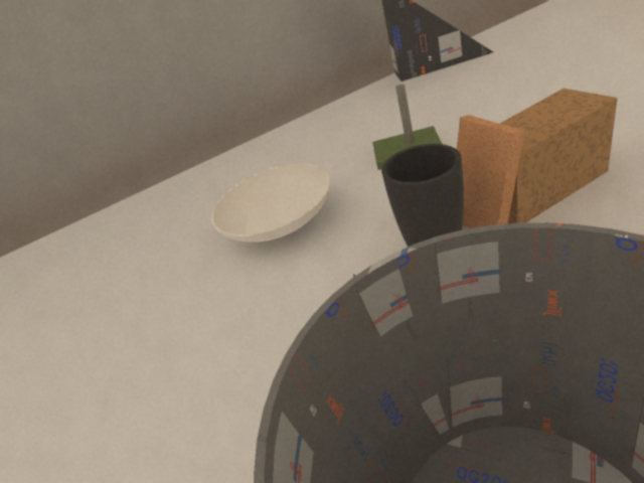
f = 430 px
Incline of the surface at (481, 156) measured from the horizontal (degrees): 75 deg
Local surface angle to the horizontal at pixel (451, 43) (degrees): 90 deg
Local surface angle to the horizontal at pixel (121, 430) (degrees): 0 deg
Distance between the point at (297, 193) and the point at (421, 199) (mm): 191 mm
